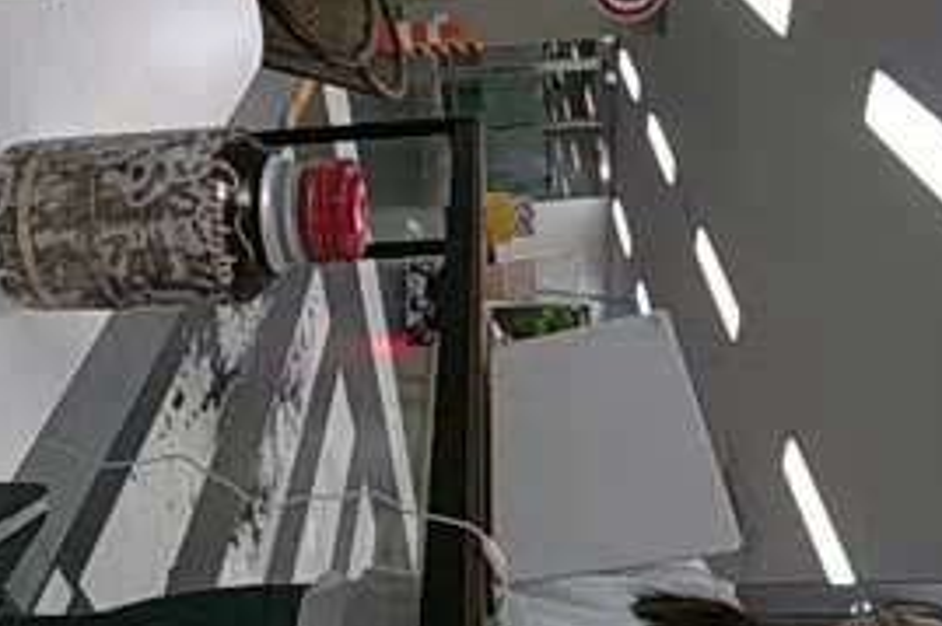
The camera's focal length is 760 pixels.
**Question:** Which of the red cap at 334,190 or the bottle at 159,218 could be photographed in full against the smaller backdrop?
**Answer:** the red cap

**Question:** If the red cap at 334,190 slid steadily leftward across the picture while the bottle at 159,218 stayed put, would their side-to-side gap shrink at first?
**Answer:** yes

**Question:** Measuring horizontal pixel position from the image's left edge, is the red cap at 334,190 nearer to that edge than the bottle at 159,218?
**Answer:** no

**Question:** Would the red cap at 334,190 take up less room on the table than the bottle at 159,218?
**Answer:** yes

